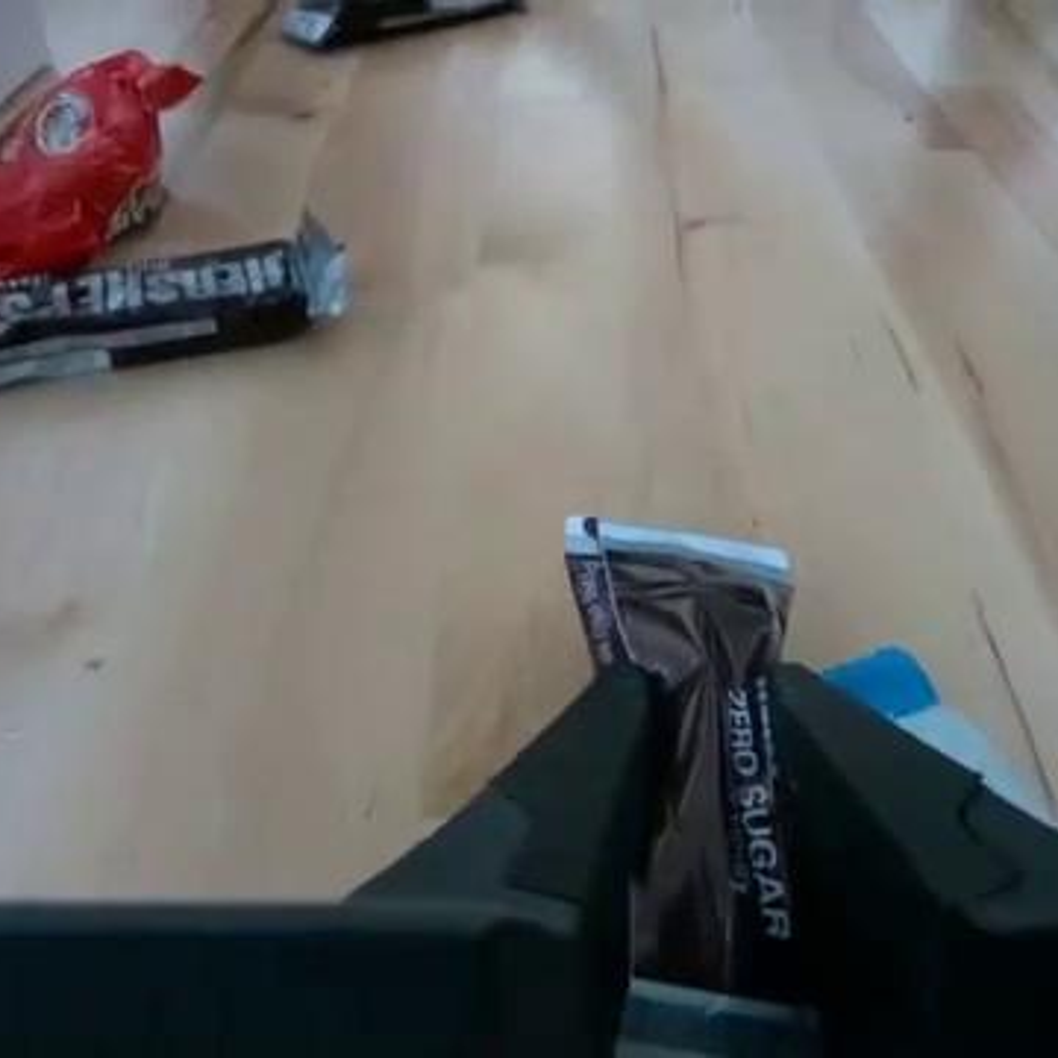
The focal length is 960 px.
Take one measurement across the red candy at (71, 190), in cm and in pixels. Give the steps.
Real span: about 3.2 cm
Edge pixels: (15, 125), (113, 238)
Span in the image = sqrt((113 - 15)^2 + (238 - 125)^2) = 150 px
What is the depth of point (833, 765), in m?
0.078
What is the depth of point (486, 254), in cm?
20.9
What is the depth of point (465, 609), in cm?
13.5
